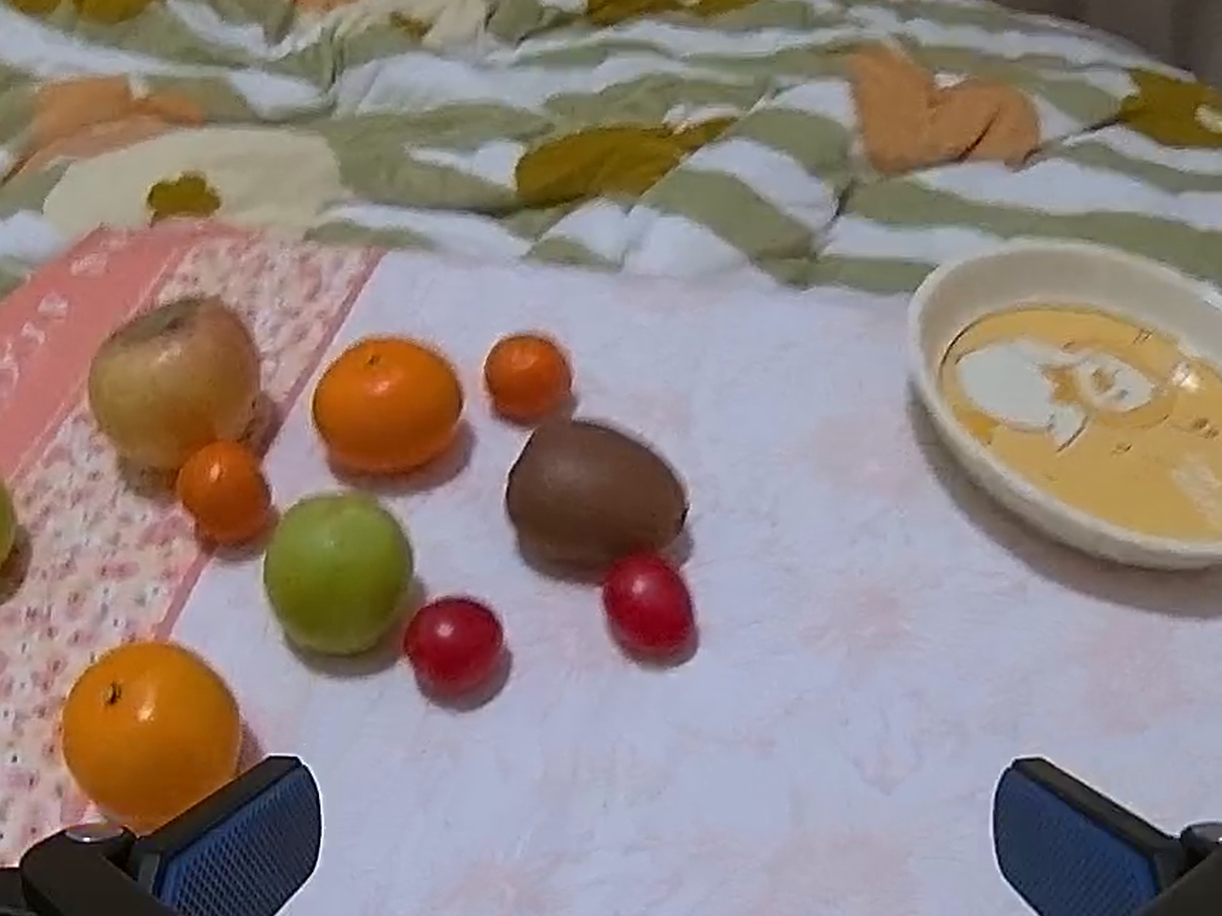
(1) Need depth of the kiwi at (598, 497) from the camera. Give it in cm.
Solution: 36.2 cm, roughly.
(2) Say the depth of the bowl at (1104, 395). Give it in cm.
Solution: Looks like 44.9 cm.
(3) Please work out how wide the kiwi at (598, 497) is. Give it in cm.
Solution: Roughly 6.3 cm.
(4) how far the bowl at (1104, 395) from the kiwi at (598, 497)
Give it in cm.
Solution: About 24.4 cm, straight-line.
